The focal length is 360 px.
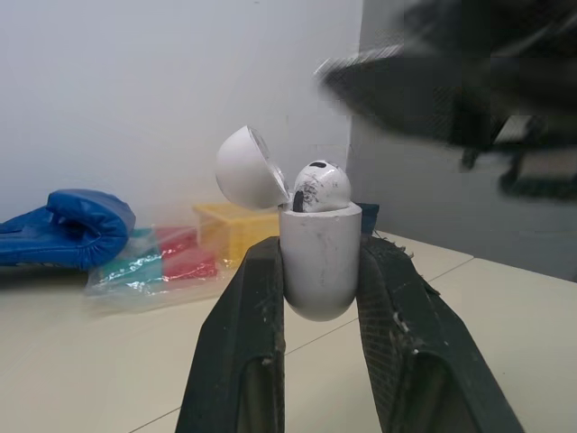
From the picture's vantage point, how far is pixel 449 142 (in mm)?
104

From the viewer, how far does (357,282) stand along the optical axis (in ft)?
0.28

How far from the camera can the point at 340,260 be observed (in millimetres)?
81

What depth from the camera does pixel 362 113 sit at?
0.10m

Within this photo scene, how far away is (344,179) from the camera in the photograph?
0.09 meters

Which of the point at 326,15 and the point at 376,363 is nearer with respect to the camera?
the point at 376,363

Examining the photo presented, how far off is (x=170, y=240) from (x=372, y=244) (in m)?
0.54

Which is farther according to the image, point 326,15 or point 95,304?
point 326,15

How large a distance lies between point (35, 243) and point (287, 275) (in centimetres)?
49.6

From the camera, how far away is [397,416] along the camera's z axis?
0.07 m

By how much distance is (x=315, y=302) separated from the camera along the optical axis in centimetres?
8.3

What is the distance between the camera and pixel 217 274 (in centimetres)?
50.9

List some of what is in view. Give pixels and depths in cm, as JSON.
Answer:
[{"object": "case", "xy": [320, 265], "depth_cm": 8.1}]

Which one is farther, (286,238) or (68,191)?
(68,191)

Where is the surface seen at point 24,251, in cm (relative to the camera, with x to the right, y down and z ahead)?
(-34.0, 4.5, 44.7)

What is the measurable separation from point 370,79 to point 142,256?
1.615 feet

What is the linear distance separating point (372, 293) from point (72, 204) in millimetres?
500

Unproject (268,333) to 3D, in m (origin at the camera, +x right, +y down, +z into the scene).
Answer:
(-0.004, 0.020, 0.061)
